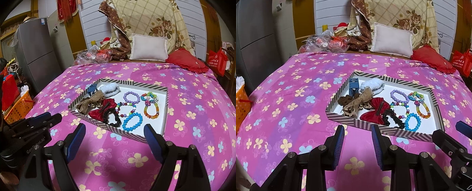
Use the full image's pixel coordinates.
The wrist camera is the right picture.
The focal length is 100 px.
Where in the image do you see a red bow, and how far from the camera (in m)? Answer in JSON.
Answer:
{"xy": [373, 116], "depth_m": 0.260}

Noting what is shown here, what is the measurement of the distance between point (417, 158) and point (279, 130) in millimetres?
339

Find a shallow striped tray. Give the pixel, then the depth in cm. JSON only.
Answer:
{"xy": [394, 132], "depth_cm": 22.2}

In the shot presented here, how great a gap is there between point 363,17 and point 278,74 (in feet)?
2.812

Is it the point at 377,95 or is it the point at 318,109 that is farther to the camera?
the point at 377,95

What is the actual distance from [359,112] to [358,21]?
91.5 cm

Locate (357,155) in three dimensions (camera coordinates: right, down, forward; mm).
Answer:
(7, 132, 202)

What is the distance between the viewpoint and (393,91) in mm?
359

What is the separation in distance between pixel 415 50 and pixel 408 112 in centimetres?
84.9

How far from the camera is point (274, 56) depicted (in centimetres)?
101.1

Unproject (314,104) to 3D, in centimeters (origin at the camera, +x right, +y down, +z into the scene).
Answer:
(-13.3, 2.9, 32.9)

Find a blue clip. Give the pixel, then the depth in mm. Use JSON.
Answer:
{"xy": [353, 86], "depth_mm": 314}

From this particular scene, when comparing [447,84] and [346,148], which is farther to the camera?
[447,84]

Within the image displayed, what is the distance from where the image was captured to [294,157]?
0.061 m

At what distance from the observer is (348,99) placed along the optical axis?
0.312m

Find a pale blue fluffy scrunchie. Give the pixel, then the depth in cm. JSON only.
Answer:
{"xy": [373, 86], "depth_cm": 33.7}

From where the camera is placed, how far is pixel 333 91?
384mm

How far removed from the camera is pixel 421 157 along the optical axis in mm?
56

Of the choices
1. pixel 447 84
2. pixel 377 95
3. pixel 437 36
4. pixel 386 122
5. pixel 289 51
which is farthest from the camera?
pixel 289 51

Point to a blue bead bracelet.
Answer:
(412, 121)

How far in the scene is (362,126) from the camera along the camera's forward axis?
245 millimetres

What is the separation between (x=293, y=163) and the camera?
0.054 metres

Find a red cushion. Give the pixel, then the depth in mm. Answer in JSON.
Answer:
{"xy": [433, 59], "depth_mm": 621}
